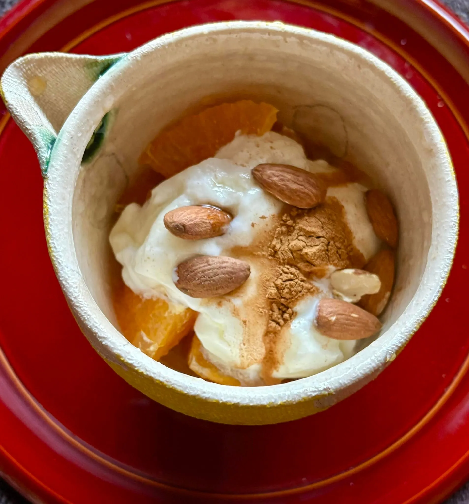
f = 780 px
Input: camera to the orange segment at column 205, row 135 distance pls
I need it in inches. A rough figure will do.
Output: About 9 inches
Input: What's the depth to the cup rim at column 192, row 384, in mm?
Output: About 185 millimeters
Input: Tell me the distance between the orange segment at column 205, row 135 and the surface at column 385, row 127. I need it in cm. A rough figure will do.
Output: About 5 centimeters
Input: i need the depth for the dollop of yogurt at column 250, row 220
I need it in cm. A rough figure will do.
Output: About 22 centimeters
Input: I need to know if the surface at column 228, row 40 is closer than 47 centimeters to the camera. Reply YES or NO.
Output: YES
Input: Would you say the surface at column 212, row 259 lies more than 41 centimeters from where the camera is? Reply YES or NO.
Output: NO
